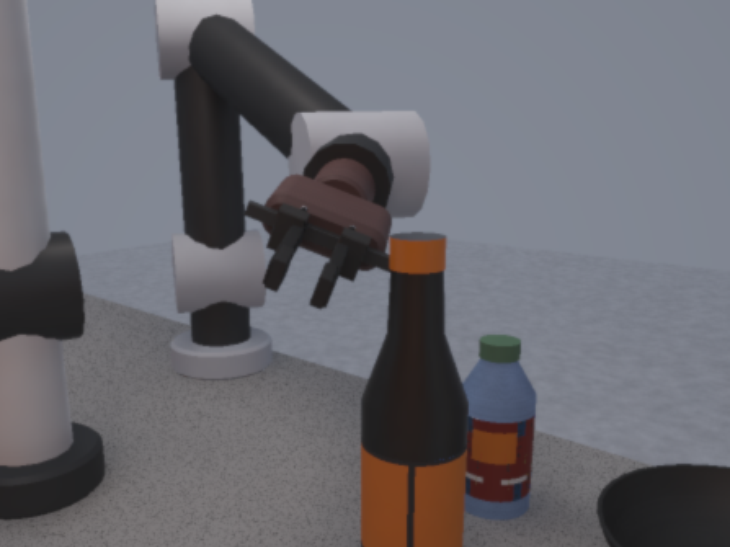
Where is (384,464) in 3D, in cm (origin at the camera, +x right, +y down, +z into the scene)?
(1.0, 10.4, 37.1)

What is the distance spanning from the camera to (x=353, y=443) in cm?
64.2

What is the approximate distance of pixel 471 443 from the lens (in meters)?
0.515

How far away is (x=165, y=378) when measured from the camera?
0.808 m

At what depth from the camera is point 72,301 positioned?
50.7 cm

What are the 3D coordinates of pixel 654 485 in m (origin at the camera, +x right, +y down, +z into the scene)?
(0.201, 0.150, 0.492)

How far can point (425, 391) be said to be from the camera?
1.189ft

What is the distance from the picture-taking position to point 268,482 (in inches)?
22.31

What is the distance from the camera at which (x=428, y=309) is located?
1.194 ft

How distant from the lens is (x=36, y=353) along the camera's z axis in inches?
20.04

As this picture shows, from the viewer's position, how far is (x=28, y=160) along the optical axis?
18.97 inches
